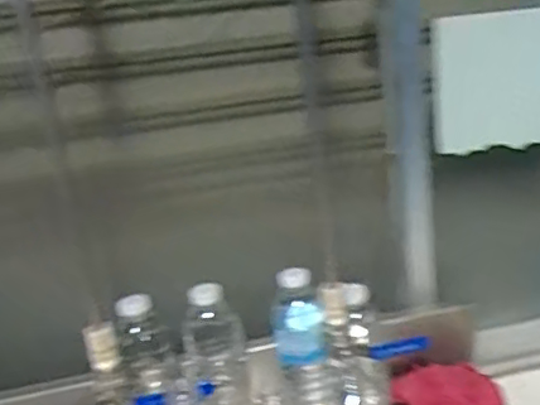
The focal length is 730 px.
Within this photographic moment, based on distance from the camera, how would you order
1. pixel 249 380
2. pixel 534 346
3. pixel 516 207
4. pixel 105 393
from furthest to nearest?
1. pixel 516 207
2. pixel 534 346
3. pixel 249 380
4. pixel 105 393

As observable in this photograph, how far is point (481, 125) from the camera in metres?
0.87

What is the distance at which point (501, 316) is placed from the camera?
1.10 m

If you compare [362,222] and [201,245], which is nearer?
[362,222]

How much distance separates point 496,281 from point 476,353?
0.18m

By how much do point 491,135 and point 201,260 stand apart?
0.51m

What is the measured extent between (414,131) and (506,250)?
0.34 m

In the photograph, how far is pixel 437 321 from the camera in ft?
2.91

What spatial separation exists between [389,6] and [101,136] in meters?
0.43

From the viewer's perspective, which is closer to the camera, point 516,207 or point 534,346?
point 534,346

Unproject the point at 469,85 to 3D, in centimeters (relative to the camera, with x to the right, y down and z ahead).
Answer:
(24.0, -14.2, 85.5)

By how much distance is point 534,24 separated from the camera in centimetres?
83.9

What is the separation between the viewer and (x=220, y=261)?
118.2 cm

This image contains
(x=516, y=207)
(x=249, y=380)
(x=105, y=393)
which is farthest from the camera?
(x=516, y=207)

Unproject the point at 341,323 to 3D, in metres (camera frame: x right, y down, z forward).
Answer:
(0.079, 0.135, 0.801)

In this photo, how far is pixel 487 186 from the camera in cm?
107.1

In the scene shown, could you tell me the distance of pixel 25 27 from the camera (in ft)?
2.19

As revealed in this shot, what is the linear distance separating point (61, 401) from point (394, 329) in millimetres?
406

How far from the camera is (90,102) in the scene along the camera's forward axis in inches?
38.53

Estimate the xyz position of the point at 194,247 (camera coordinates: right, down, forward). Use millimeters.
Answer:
(-114, 71, 1155)

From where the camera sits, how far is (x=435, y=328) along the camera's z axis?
0.89 m

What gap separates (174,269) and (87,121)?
10.65 inches
